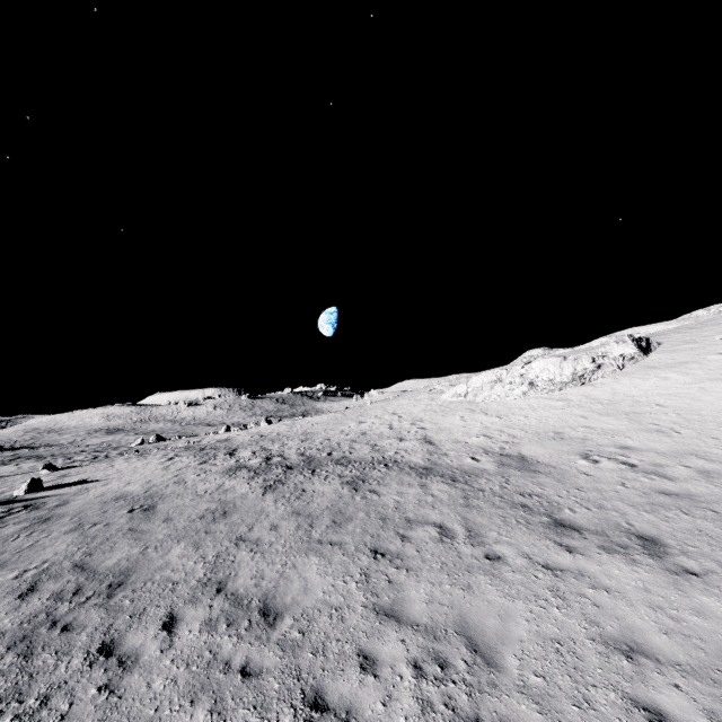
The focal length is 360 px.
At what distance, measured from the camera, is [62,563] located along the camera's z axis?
384 inches

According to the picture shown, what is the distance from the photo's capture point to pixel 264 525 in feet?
37.8

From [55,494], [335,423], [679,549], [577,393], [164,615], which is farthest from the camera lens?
[335,423]

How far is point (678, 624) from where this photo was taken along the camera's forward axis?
6.47m

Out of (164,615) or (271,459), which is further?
(271,459)

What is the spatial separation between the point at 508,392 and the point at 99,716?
26297 mm

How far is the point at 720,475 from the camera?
1159cm

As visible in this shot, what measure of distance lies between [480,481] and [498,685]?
8.53m

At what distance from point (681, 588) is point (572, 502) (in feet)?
13.1

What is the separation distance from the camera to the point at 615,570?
26.4ft

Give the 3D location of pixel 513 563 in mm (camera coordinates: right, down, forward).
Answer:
(3626, 4803, 8562)

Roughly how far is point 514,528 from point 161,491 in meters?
14.6

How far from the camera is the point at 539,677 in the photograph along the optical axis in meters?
5.68

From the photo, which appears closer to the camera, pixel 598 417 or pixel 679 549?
pixel 679 549

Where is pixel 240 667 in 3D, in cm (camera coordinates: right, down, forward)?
(-205, 522, 615)

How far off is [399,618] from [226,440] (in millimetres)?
31577

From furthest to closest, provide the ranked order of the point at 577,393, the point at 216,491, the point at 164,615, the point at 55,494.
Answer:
the point at 577,393, the point at 55,494, the point at 216,491, the point at 164,615

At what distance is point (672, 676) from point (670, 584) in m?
2.50

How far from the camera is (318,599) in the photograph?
7766 mm

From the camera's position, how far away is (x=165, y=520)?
1241cm

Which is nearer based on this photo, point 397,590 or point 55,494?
point 397,590

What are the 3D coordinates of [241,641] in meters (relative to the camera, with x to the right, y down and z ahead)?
(-2.21, 5.21, 6.71)

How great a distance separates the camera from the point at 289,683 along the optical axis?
19.1ft
